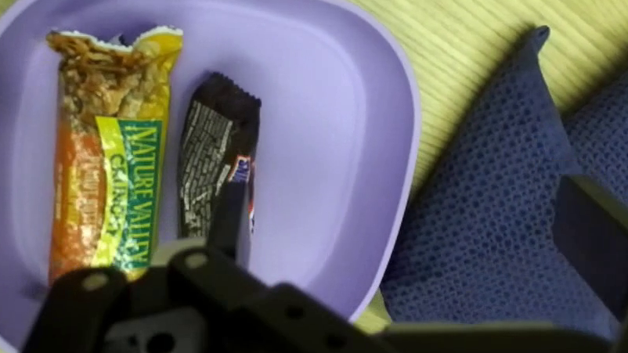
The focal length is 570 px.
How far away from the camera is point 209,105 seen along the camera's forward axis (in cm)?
23.7

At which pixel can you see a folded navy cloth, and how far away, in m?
(486, 236), 0.291 m

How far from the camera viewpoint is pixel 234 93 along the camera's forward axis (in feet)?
0.786

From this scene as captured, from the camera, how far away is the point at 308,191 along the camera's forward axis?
28.6 cm

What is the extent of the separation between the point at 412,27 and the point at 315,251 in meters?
0.123

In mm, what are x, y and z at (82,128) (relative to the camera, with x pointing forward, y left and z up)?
(216, 89, 18)

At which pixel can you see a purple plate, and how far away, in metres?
(330,174), 0.286 metres

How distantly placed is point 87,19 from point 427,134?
17.1cm

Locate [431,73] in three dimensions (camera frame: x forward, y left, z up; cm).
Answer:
(28.2, -5.7, 5.1)

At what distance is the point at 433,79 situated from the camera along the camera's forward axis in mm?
284

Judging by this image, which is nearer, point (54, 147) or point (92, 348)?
point (92, 348)

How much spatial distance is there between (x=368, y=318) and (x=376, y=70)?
0.152 m

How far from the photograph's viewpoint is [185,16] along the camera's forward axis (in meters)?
0.232

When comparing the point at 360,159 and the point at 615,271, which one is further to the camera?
the point at 360,159

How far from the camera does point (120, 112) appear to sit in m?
0.217

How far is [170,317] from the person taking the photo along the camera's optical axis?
11.5cm

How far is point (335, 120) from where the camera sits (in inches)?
10.81

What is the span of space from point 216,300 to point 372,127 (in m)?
0.188

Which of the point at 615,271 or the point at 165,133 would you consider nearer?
the point at 615,271
